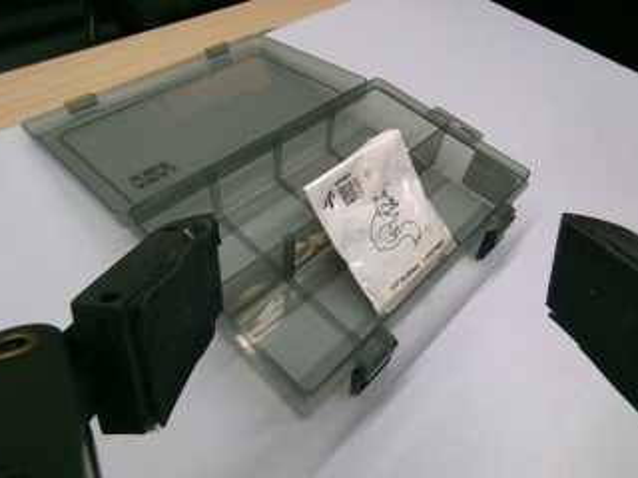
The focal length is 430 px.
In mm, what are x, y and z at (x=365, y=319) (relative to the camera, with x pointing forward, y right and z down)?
(235, 26, 44)

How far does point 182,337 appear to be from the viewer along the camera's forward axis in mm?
84

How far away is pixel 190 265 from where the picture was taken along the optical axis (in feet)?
0.28

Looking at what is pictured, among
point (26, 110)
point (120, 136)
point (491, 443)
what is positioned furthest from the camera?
point (26, 110)

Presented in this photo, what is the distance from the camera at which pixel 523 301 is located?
249mm

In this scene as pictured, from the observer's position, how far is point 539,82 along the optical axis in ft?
1.31

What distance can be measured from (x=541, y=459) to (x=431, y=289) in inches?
3.96

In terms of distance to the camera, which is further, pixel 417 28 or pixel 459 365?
pixel 417 28

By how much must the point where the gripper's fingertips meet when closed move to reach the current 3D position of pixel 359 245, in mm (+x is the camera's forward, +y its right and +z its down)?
(121, 2, 2)

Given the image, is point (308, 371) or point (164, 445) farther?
point (308, 371)

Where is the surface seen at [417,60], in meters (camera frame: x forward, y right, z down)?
(0.404, 0.094, -0.170)

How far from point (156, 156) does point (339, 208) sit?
0.420ft

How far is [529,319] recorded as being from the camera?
9.50 inches

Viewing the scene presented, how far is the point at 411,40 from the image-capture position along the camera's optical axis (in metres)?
0.43

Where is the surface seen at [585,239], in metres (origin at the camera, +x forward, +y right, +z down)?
(0.083, 0.054, 0.000)

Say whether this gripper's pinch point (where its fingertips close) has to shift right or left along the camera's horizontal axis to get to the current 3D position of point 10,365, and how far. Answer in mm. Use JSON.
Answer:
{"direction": "left", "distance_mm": 62}

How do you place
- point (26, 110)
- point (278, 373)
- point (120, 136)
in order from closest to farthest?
point (278, 373)
point (120, 136)
point (26, 110)

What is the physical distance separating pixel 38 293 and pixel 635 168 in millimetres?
426

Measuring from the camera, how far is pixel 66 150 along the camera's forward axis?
27.8 centimetres

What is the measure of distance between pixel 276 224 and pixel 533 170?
20.4 centimetres

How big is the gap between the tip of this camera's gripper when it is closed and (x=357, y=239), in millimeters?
121

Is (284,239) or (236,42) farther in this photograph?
(236,42)

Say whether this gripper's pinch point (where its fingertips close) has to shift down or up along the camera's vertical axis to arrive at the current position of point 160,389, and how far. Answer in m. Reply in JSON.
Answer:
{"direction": "down", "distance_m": 0.024}

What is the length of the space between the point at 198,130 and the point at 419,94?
0.19m

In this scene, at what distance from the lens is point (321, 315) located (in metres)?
0.23

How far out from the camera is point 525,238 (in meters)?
0.28

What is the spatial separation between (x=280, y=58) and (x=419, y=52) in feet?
0.47
